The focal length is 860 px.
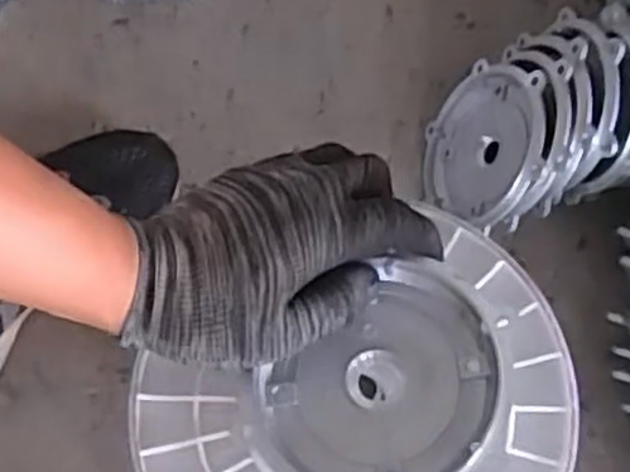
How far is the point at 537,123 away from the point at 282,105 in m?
0.219

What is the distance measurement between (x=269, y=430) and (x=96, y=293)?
0.106m

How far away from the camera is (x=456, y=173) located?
68.7 centimetres

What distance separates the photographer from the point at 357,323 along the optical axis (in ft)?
1.392

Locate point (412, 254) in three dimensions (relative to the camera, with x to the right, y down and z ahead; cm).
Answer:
(4.8, 0.9, 42.5)

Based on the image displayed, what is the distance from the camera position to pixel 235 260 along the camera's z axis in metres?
0.389

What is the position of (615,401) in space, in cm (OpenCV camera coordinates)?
(23.8, 13.2, 67.3)

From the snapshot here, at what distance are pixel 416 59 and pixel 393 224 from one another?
369 millimetres

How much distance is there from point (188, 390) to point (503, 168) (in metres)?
0.334

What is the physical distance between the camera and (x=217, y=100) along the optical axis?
73.2 centimetres

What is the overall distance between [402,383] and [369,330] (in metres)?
0.031

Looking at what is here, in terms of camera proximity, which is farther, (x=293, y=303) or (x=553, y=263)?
(x=553, y=263)

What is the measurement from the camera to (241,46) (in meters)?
0.760

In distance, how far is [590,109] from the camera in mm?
602

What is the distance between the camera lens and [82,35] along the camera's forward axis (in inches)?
29.42

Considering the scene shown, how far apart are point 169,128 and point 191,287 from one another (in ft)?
1.210

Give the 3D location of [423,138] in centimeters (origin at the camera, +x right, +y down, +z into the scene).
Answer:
(9.1, -8.1, 71.7)

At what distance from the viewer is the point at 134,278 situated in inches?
14.53

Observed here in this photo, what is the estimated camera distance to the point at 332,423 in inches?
16.12
